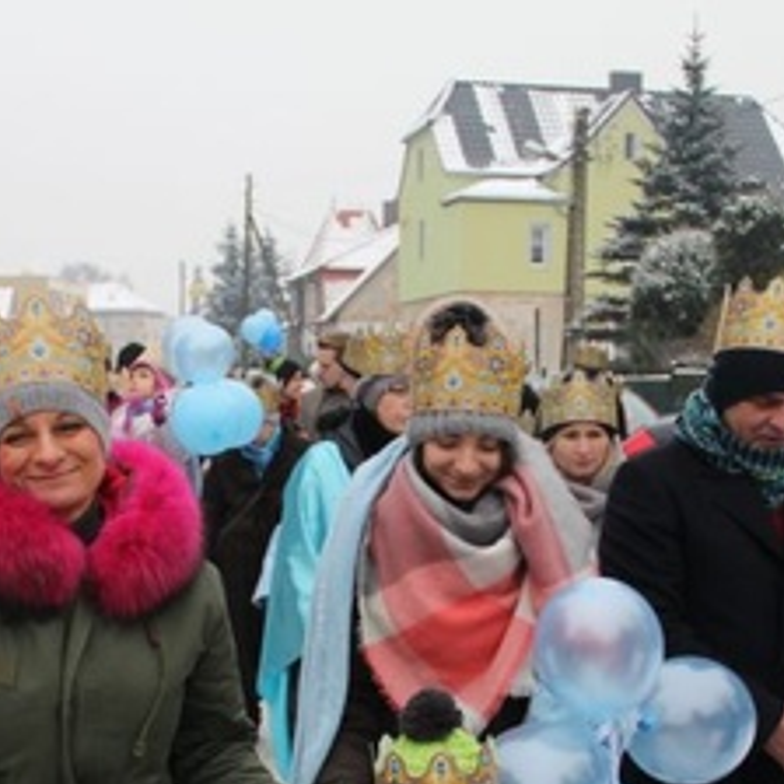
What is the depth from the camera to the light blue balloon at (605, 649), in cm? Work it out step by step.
Edge pixels: (597, 575), (597, 723)
Physical span across the view ≈ 32.2 cm
Span in the image = 723 - 575 = 148 px
Focal length ≈ 1550 px
Depth = focal length * physical span / span in the image = 1550 * 32.2 / 148 = 337.2 cm
